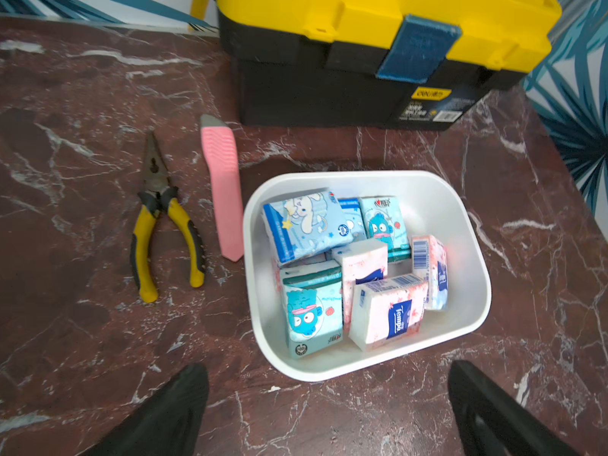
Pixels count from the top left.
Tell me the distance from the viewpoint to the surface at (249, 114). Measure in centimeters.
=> 29.8 cm
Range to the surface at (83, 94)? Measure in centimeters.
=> 28.9 cm
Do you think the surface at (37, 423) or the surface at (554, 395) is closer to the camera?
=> the surface at (37, 423)
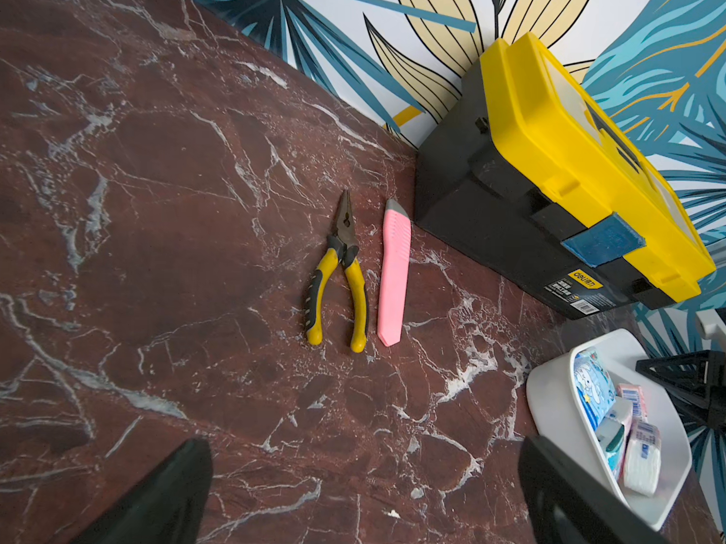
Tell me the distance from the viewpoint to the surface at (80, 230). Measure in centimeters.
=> 20.7 cm
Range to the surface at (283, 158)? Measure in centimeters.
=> 32.4 cm
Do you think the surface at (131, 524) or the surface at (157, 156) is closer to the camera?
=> the surface at (131, 524)
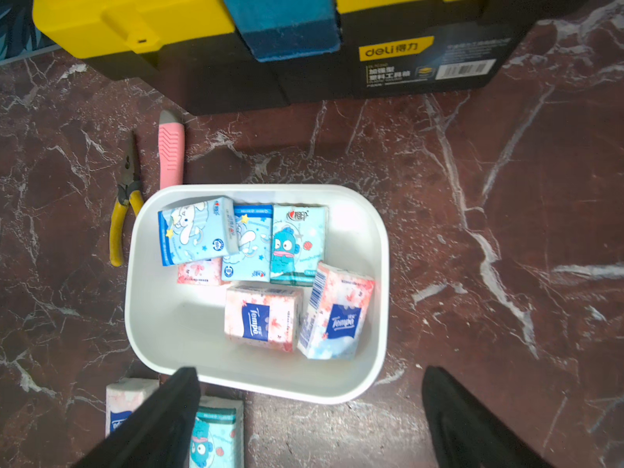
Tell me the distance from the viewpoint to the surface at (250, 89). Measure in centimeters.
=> 26.1 cm
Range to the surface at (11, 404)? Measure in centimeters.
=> 36.4 cm
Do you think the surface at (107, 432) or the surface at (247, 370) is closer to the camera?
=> the surface at (247, 370)
